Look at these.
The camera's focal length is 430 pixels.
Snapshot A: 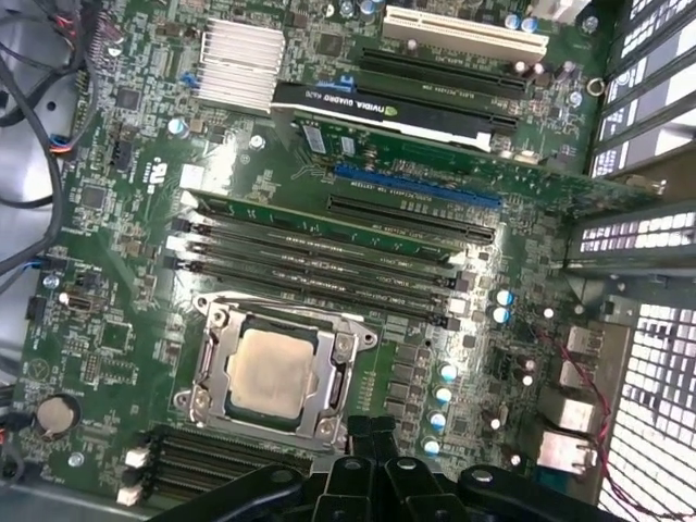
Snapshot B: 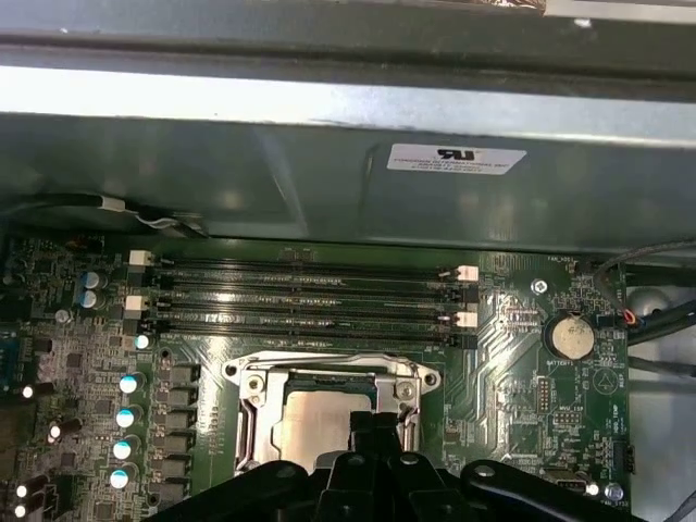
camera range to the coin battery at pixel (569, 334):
20.2 cm
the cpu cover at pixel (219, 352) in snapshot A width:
8.2 cm
